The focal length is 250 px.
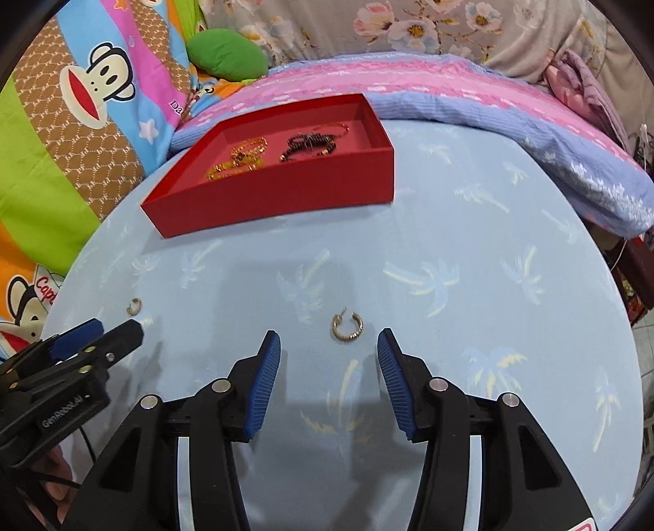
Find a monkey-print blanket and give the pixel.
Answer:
(82, 102)

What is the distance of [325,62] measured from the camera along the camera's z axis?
752mm

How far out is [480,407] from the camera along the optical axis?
0.221 feet

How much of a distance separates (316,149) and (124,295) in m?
0.280

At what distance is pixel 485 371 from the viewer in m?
0.112

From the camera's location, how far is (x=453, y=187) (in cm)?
20.8

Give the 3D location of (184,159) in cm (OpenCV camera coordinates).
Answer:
(-18.5, -14.8, 26.2)

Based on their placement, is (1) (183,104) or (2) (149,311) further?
(1) (183,104)

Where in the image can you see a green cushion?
(227, 55)

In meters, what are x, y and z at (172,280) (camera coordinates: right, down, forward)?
(-0.138, 0.005, 0.194)

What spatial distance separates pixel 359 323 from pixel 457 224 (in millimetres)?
113

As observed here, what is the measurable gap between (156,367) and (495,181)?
0.348 metres

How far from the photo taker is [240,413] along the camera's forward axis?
67mm

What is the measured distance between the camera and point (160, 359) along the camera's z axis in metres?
0.148

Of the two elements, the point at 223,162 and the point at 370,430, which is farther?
the point at 223,162

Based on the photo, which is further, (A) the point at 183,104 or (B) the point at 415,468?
(A) the point at 183,104

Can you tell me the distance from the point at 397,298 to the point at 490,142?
29.8 cm

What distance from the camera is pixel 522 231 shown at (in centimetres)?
16.5

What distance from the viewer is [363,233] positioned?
0.618 feet

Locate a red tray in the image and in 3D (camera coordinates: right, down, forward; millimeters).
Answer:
(270, 200), at (-49, -62, 202)
